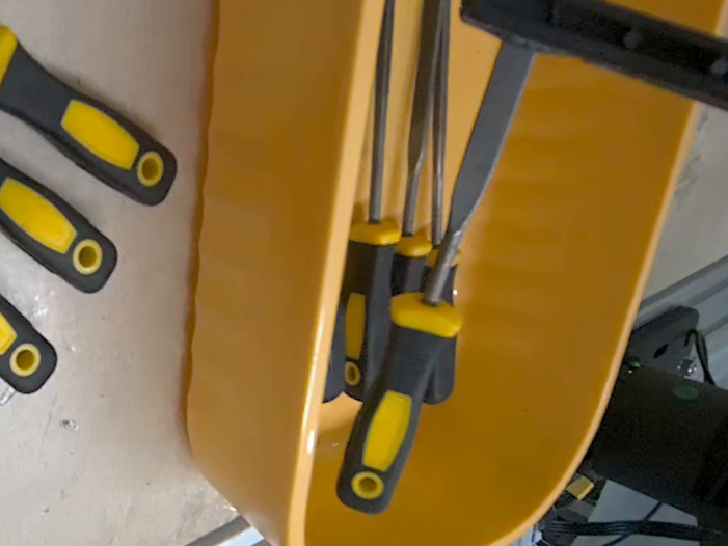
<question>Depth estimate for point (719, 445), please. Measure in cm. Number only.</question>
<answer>39.6</answer>
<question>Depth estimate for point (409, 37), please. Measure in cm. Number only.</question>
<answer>26.0</answer>
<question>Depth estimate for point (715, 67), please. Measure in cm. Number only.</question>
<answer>16.1</answer>
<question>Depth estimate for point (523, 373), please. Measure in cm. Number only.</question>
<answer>30.1</answer>
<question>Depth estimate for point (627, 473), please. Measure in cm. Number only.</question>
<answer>42.2</answer>
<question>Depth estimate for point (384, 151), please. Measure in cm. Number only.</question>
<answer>26.3</answer>
